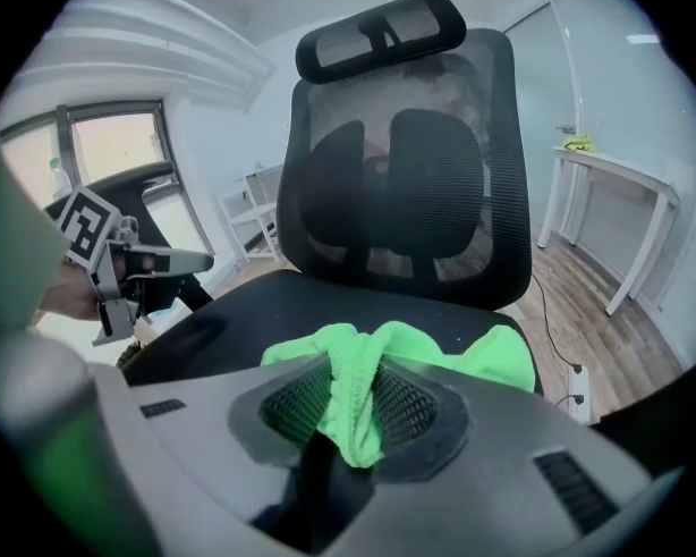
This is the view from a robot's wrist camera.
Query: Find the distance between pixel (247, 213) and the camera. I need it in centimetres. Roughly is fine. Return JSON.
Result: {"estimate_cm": 129}
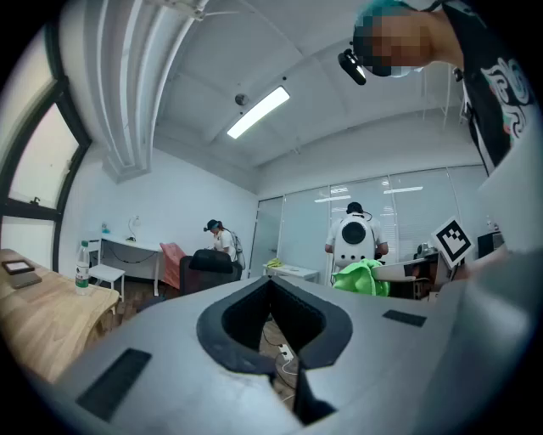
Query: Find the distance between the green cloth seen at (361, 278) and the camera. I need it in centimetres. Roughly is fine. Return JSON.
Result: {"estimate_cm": 18}
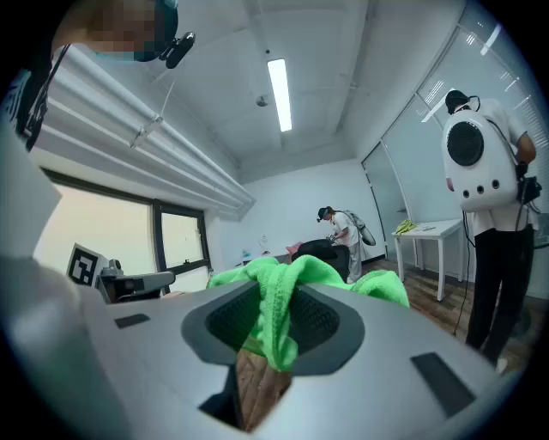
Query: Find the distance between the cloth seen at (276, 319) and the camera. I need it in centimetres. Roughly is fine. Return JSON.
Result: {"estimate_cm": 9}
